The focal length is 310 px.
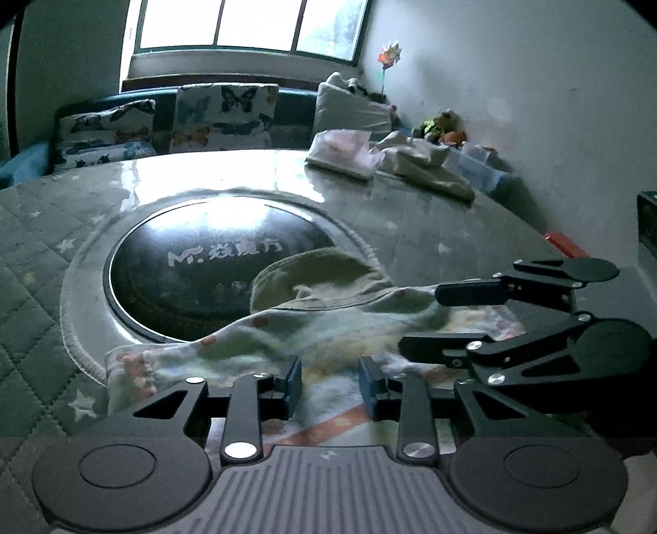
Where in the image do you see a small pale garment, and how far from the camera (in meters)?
(263,341), 0.178 meters

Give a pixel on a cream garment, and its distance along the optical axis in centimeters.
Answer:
(427,164), 58.4 centimeters

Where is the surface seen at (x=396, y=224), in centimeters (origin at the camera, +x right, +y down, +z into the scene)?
(8.5, -8.5, 39.1)

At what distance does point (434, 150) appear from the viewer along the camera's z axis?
1.929 feet

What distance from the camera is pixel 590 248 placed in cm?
118.6

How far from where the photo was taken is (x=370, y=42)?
7.213 feet

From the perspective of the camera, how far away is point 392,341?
195 mm

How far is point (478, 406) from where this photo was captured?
7.4 cm

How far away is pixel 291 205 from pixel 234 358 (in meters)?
0.263

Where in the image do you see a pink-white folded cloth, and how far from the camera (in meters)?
[345, 153], 0.495 meters

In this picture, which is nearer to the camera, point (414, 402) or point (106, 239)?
point (414, 402)

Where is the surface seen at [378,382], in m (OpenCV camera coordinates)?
(0.018, 0.035, 0.110)

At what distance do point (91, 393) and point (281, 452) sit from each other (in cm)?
16.2

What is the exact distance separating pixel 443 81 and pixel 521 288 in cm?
226.5

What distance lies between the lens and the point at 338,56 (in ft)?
7.694

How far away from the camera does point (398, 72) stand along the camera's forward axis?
205.8 centimetres

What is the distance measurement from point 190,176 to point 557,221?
176.4 centimetres

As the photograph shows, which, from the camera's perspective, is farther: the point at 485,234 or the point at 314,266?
the point at 485,234

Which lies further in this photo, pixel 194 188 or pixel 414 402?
pixel 194 188

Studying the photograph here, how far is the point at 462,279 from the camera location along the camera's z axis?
32.1cm

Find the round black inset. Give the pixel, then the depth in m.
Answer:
[197, 262], 0.261 m
